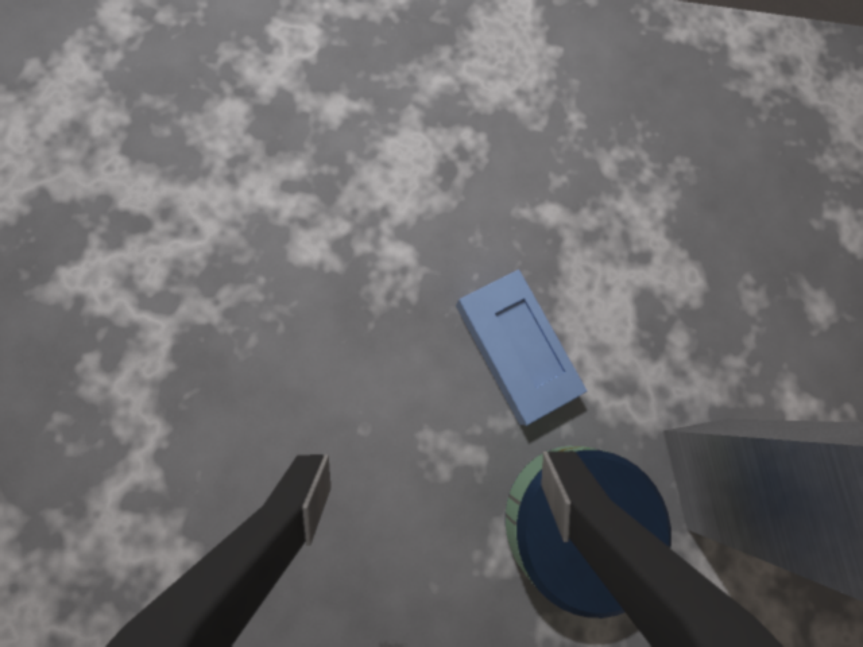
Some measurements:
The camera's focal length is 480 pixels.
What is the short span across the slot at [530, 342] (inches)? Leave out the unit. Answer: 0.8
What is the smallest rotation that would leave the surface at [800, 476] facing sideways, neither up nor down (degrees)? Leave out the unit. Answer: 0
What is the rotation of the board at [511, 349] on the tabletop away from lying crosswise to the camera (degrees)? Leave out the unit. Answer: 62
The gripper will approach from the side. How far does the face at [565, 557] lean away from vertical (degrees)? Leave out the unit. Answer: 90
